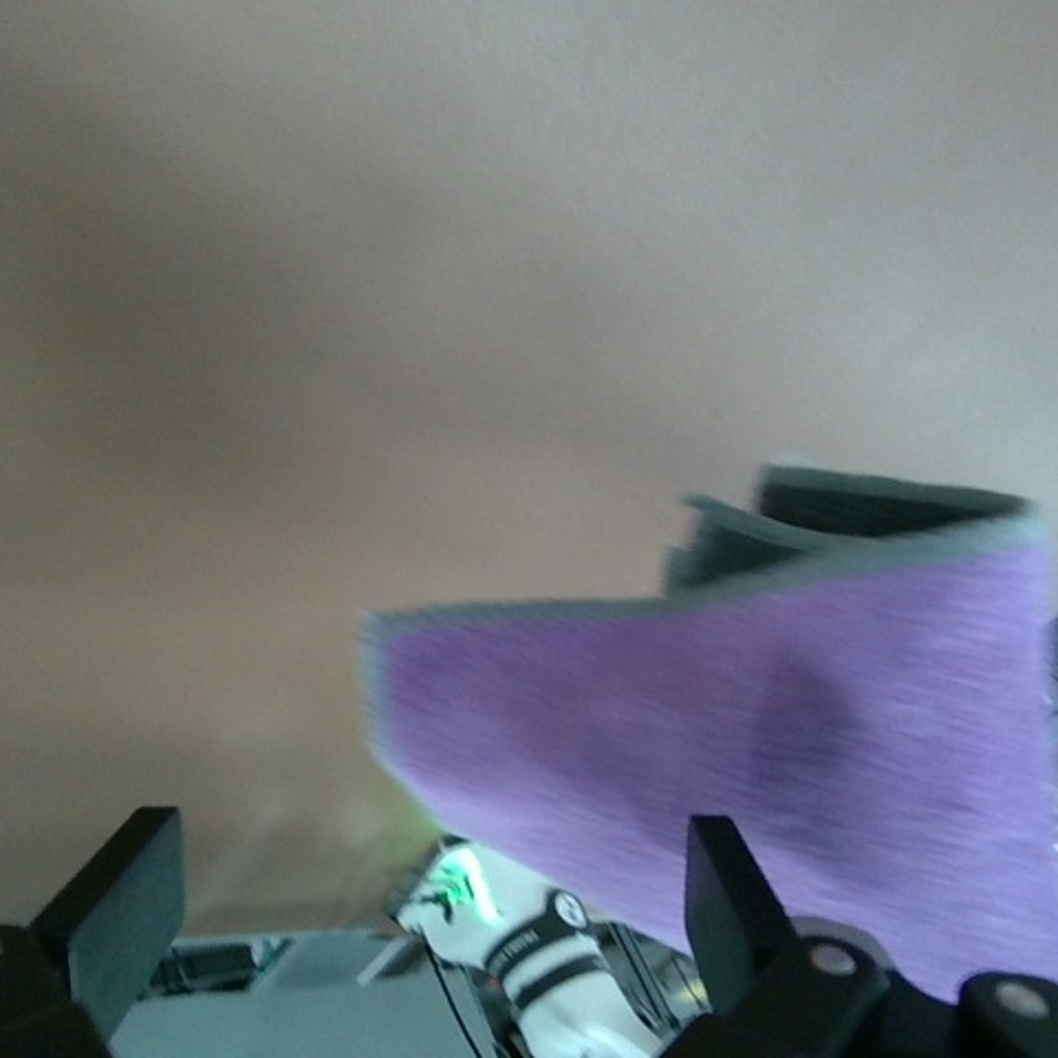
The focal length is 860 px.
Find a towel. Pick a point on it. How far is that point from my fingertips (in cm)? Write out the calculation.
Where the fingertips would meet: at (436, 861), depth ≈ 16.4 cm
Towel: at (770, 730), depth ≈ 18.0 cm
Forward = object depth - fingertip depth = 18.0 - 16.4 = 1.6 cm
Right of the fingertips ≈ 7.0 cm
Down from the fingertips ≈ -2.2 cm
Distance = sqrt(forward^2 + right^2 + down^2) = sqrt(1.6^2 + 7.0^2 + (-2.2)^2) = 7.5 cm
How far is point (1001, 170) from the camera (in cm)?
62.7
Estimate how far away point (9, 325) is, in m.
0.43
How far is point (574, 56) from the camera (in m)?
0.45
